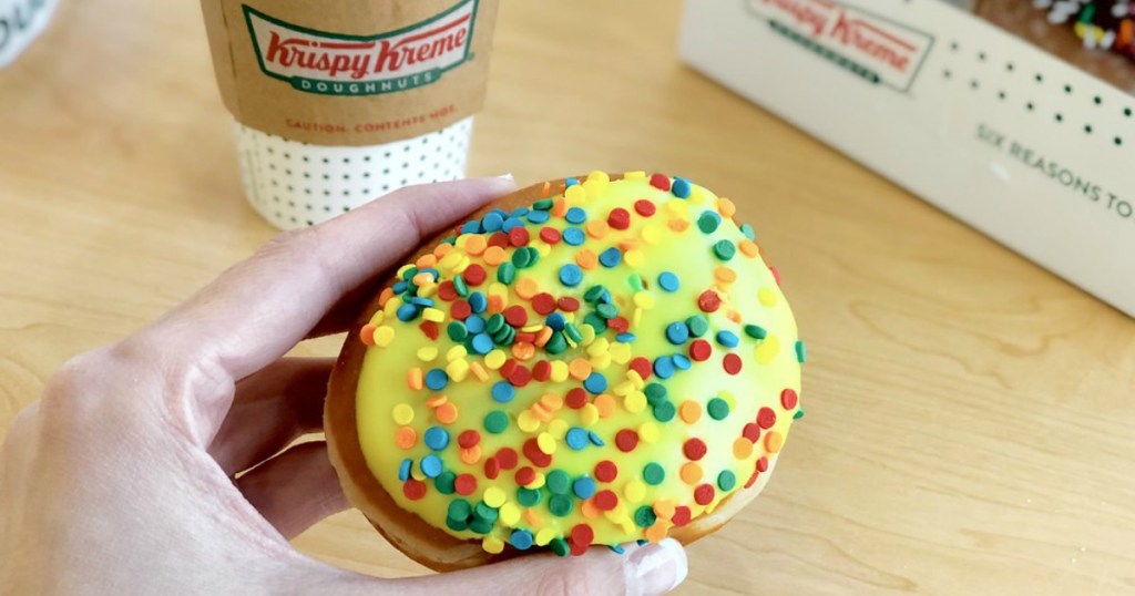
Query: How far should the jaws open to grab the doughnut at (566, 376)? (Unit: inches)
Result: ~3.8 in.
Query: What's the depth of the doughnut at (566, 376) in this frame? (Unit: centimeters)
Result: ~29.9 cm.
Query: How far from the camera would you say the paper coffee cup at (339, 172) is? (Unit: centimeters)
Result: ~38.9 cm.
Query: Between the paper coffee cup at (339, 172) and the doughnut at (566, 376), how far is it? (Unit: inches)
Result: ~4.6 in.
